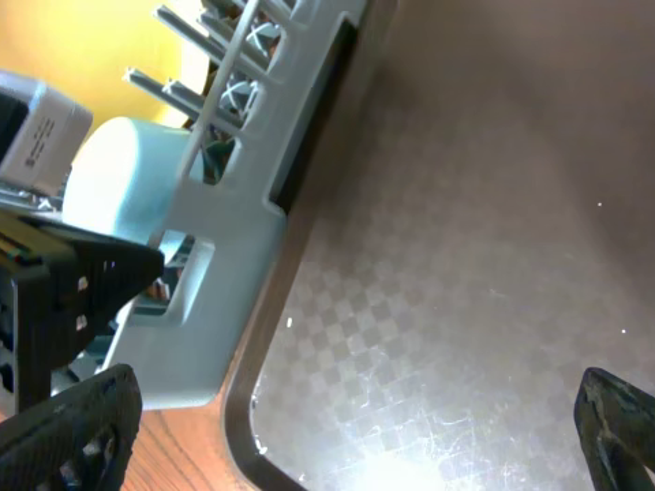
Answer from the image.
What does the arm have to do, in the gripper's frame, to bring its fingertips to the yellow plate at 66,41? left by 20.7 cm, then up by 7.3 cm, then forward by 27.2 cm
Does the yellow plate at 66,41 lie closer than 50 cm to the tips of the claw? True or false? true
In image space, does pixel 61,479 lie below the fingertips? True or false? true
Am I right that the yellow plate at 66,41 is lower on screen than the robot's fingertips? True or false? false
